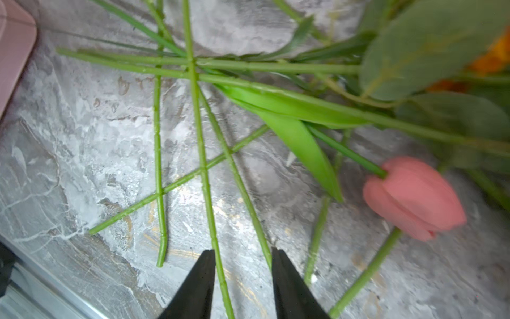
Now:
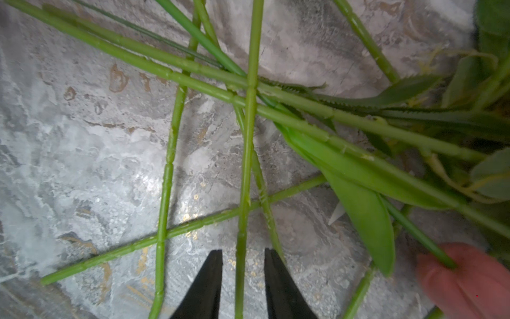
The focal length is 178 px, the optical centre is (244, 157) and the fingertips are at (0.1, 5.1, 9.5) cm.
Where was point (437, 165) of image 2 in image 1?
[331, 83]
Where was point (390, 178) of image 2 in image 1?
[304, 106]
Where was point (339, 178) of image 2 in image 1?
[268, 114]
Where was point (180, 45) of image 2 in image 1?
[153, 49]
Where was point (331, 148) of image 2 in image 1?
[255, 93]
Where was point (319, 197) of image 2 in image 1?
[275, 144]
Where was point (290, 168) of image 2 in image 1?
[248, 124]
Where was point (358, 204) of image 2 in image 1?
[289, 134]
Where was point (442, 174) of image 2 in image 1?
[338, 90]
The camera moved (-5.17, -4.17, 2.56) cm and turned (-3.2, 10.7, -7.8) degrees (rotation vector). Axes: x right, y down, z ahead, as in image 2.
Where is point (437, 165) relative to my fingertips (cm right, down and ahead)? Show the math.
Match in image 1: (331, 83)
Lens distortion: small
With the camera's turn undone = (331, 83) rotated by (3.2, -10.7, 7.8) degrees = (303, 87)
Shift in x = 303 − 437 = -134 px
Pixels from centre = 303 − 244 = 59 px
Depth = (focal length × move right − pixels from centre × move ahead) / shift = (178 × (-5.17) − 59 × 2.56) / (-134) = (-920.26 − 151.04) / (-134) = -1071.3 / (-134) = 8.0 cm
Right of the camera = (x − centre x) × depth / focal length = (437 − 244) × 8.0 / 178 = 8.7 cm
Down from the camera = (y − centre y) × depth / focal length = (165 − 157) × 8.0 / 178 = 0.4 cm
Offset = (right, down, depth) − fingertips = (8.7, 0.4, 8.0) − (0.1, 5.1, 9.5) = (8.6, -4.7, -1.5) cm
Between the fingers? no
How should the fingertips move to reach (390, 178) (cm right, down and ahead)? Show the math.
Match in image 1: (304, 106)
Lens distortion: small
With the camera's turn undone = (304, 106) rotated by (3.2, -10.7, 7.8) degrees = (276, 104)
Shift in x = 276 − 390 = -114 px
Pixels from centre = 276 − 244 = 32 px
Depth = (focal length × move right − pixels from centre × move ahead) / shift = (178 × (-5.17) − 32 × 2.56) / (-114) = (-920.26 − 81.92) / (-114) = -1002.18 / (-114) = 8.8 cm
Right of the camera = (x − centre x) × depth / focal length = (390 − 244) × 8.8 / 178 = 7.2 cm
Down from the camera = (y − centre y) × depth / focal length = (178 − 157) × 8.8 / 178 = 1.0 cm
Offset = (right, down, depth) − fingertips = (7.2, 1.0, 8.8) − (0.1, 5.1, 9.5) = (7.1, -4.1, -0.7) cm
Between the fingers? no
